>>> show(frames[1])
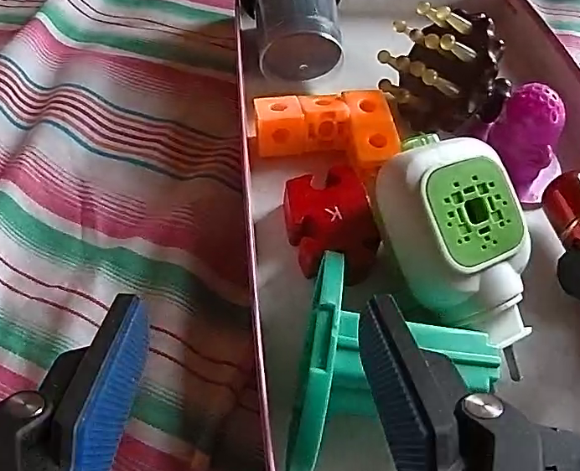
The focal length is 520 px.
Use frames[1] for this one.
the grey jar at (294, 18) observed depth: 22.8 centimeters
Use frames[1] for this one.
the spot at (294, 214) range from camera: 19.5 centimeters
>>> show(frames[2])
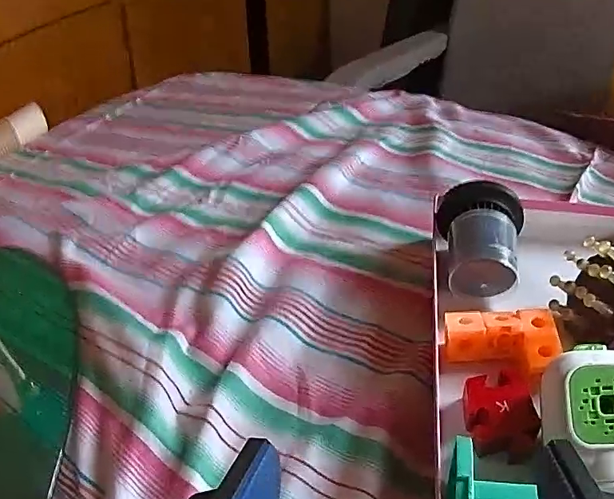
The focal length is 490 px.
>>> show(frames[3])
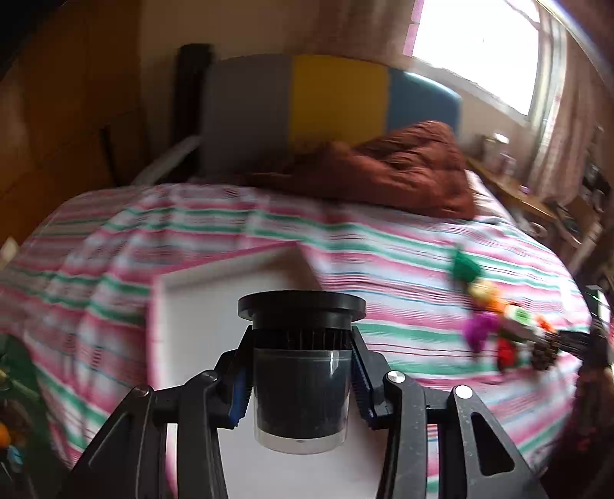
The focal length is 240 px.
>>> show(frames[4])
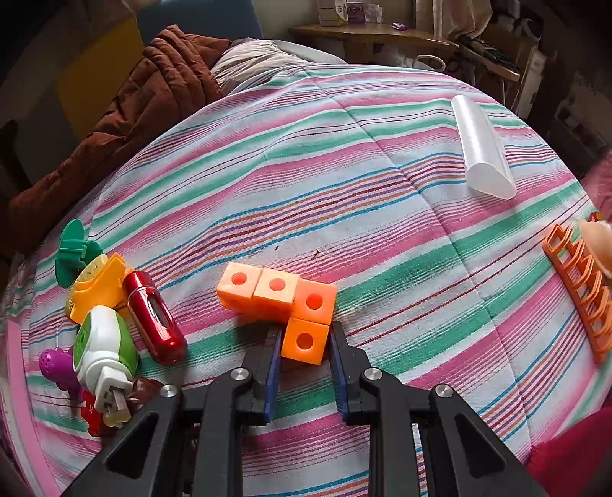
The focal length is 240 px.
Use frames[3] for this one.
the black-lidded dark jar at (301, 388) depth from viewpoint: 7.9 centimeters
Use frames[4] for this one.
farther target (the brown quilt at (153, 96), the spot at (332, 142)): the brown quilt at (153, 96)
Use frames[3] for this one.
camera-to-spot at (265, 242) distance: 33.8 centimeters
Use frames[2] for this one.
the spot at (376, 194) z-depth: 41.3 centimeters
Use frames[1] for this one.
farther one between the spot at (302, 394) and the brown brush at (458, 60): the brown brush at (458, 60)
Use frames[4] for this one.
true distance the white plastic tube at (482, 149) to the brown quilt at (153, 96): 41.9 centimeters
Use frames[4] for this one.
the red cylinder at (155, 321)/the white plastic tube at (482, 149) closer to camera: the red cylinder
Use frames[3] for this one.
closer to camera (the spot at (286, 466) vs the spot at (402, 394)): the spot at (402, 394)
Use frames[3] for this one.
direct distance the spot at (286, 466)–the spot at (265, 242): 28.3 centimeters
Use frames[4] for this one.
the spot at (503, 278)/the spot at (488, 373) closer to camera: the spot at (488, 373)
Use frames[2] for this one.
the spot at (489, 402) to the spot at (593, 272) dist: 9.2 centimeters
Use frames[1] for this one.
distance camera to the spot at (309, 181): 20.5 centimeters
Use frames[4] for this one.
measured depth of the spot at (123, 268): 13.6 centimeters
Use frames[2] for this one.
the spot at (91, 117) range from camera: 73.2 centimeters
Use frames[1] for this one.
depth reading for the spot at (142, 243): 19.9 centimeters
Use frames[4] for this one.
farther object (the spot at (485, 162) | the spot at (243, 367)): the spot at (485, 162)
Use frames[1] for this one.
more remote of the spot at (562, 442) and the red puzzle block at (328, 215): the red puzzle block at (328, 215)
